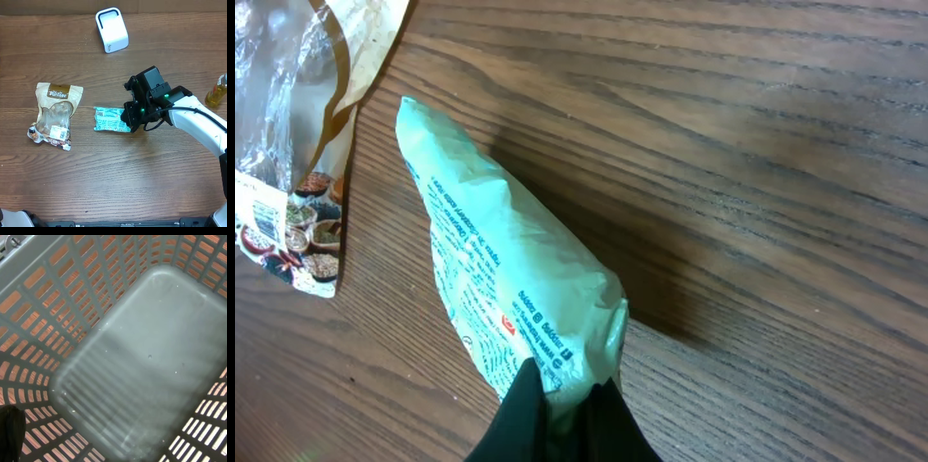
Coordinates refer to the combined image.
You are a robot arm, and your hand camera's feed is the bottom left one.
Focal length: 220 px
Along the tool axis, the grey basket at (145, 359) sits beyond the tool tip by 285 mm.
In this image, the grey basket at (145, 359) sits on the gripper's right.
